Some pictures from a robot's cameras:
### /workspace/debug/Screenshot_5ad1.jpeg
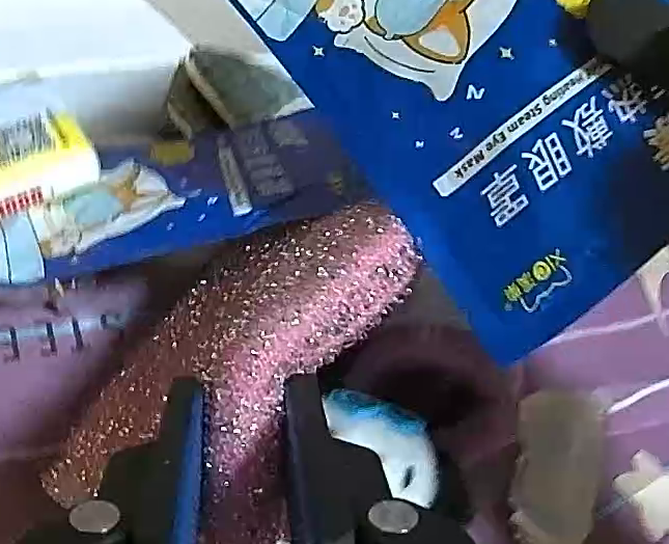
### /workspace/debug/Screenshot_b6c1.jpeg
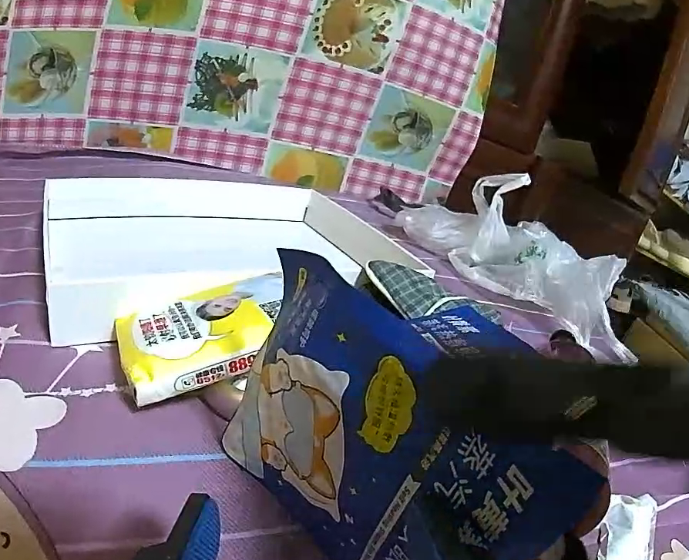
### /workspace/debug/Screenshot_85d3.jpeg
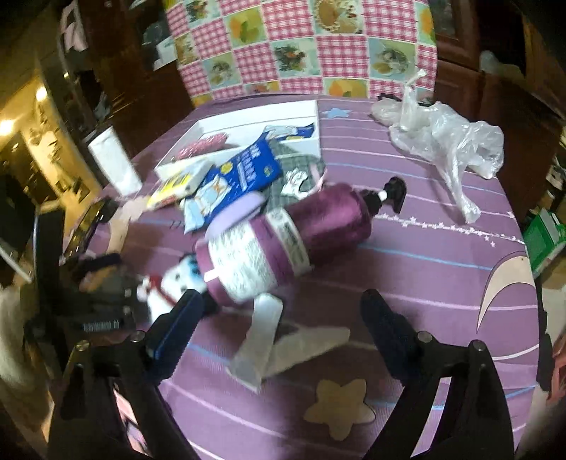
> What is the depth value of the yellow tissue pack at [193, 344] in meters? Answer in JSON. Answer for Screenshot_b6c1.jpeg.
{"value_m": 0.198}
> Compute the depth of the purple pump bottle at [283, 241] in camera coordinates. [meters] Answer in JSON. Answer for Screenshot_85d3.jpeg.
{"value_m": 0.146}
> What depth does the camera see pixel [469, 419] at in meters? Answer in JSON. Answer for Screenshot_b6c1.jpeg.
{"value_m": 0.101}
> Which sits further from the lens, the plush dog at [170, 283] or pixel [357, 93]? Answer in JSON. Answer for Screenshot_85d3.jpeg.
{"value": "pixel [357, 93]"}
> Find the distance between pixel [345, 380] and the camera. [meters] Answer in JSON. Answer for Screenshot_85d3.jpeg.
{"value_m": 0.121}
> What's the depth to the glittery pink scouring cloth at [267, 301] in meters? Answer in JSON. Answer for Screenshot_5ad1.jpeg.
{"value_m": 0.140}
